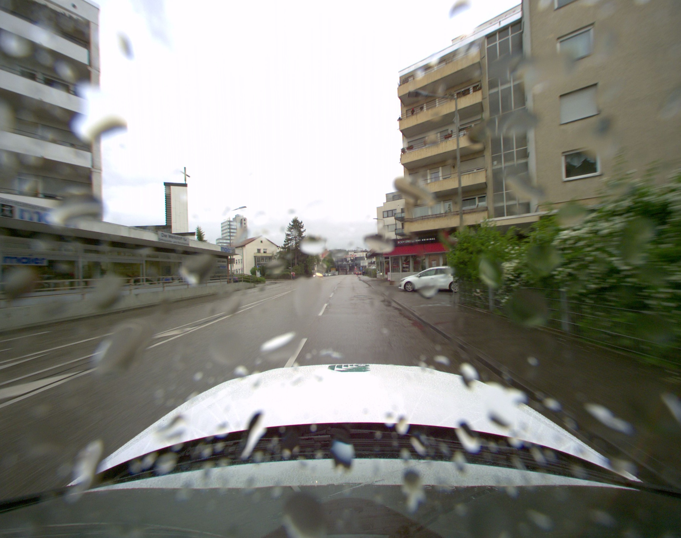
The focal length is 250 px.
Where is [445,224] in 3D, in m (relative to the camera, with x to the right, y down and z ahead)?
(7.44, -3.13, 18.84)

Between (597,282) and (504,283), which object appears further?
(504,283)

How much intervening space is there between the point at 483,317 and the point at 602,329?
333 centimetres

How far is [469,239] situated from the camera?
29.5 ft

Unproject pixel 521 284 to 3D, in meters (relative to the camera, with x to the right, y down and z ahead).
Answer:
(4.40, 0.42, 6.36)

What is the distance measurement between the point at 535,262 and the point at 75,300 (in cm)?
1821

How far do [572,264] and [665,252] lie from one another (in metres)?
1.41

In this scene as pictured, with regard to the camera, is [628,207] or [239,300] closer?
[628,207]

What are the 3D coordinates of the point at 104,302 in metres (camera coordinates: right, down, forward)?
(-11.08, 1.57, 11.73)

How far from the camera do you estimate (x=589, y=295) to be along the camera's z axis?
14.4ft

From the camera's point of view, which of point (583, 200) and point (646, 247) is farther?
point (583, 200)

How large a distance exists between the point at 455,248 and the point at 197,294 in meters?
18.2

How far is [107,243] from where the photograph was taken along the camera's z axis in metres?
13.8

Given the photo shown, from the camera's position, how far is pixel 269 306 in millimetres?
11020

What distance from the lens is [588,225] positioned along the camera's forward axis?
437 centimetres

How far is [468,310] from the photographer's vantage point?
805 cm

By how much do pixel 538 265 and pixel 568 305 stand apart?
100cm

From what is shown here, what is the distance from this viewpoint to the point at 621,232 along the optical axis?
3.81 metres

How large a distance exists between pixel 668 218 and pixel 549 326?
2667 millimetres

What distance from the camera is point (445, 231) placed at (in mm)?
19669

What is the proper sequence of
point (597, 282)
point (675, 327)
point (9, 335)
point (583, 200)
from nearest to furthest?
point (675, 327) → point (597, 282) → point (9, 335) → point (583, 200)

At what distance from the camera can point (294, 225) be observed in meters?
69.2

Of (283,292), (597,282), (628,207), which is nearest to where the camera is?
(628,207)
